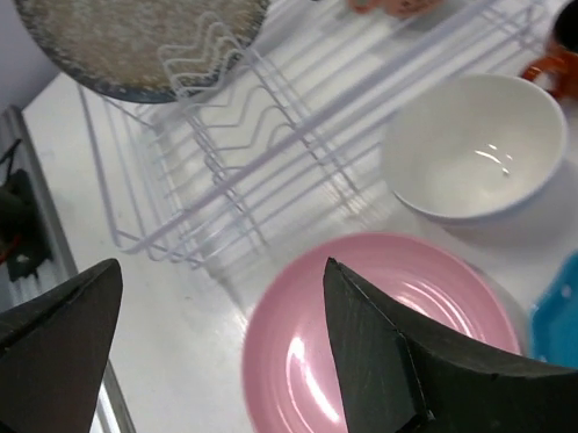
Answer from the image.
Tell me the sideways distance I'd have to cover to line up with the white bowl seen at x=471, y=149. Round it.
19 centimetres right.
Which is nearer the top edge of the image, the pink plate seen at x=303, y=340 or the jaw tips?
The jaw tips.
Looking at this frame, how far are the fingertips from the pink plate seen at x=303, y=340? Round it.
Roughly 25 centimetres.
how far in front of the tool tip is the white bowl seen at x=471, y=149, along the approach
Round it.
About 19 centimetres.
